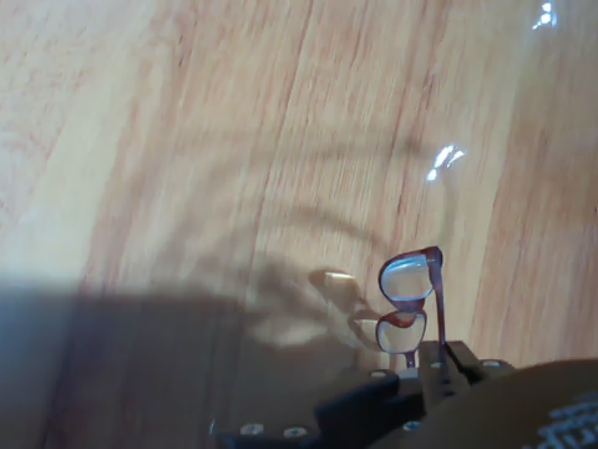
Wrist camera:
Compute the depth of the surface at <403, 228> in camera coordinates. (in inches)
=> about 14.1 in
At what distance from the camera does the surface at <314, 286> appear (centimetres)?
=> about 31.6 cm
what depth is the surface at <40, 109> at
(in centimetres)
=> about 25.6 cm
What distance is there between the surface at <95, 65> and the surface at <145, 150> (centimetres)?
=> about 4.4 cm
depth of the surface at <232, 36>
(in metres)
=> about 0.311 m
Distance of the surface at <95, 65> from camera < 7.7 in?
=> nope
